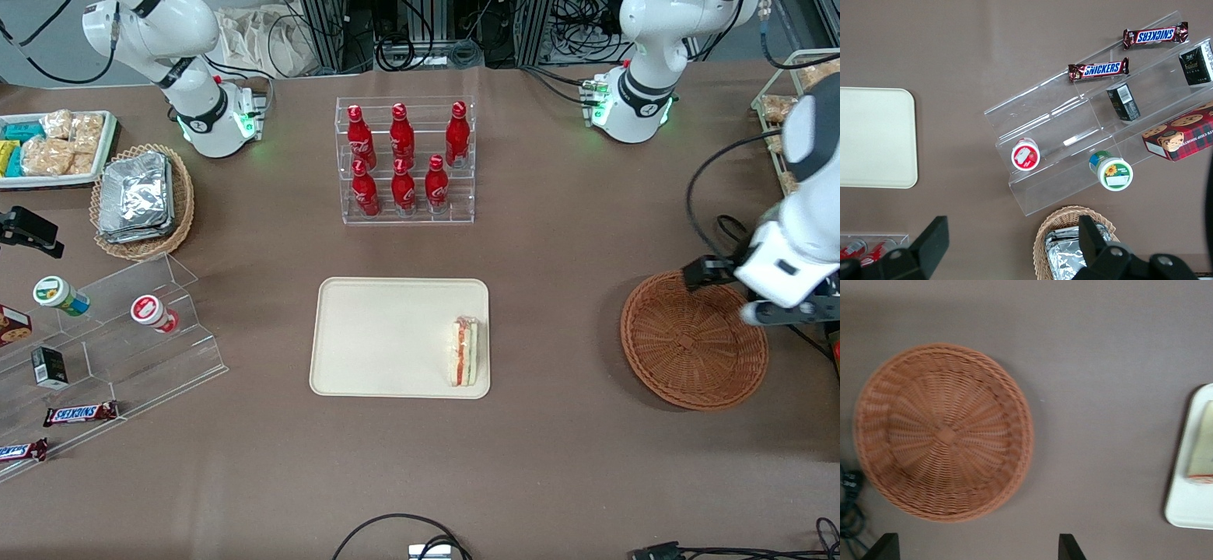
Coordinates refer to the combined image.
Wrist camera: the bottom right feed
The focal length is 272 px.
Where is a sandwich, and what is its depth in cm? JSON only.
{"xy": [1206, 444], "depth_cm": 46.2}
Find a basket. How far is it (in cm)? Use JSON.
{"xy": [943, 432], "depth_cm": 47.4}
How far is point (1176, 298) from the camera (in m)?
0.430
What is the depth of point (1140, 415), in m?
0.474
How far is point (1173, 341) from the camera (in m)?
0.445
